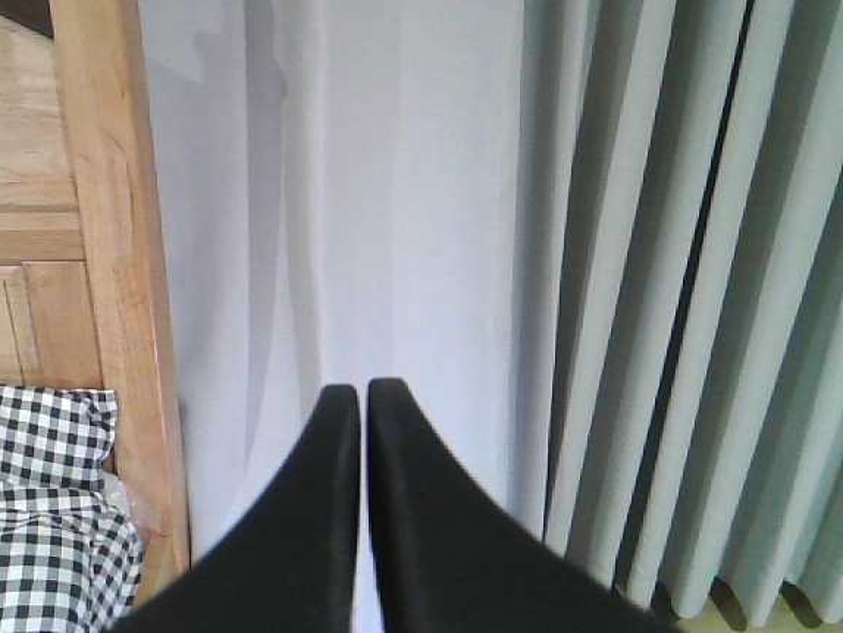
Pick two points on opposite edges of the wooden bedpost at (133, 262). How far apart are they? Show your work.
True size ≈ 7.2 cm
Opposite edges: (89, 268), (163, 259)
Size in pixels = √((163 - 89)² + (268 - 259)²) = 75 px
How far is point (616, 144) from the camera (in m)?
0.871
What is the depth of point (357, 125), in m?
0.782
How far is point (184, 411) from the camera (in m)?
0.870
